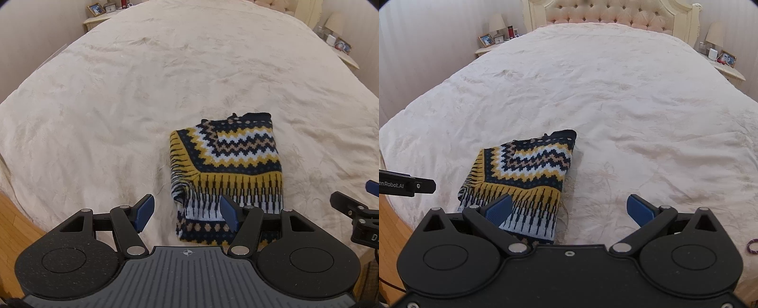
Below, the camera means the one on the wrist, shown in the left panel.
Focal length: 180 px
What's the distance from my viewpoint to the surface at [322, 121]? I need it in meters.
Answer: Roughly 0.387 meters.
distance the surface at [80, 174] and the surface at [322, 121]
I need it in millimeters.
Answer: 624 millimeters
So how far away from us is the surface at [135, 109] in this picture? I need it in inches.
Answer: It's roughly 15.4 inches from the lens.
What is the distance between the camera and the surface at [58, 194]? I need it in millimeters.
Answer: Around 295 millimeters.
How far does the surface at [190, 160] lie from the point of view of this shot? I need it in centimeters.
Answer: 30.0 centimeters, roughly.
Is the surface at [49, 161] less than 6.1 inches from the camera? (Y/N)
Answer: N
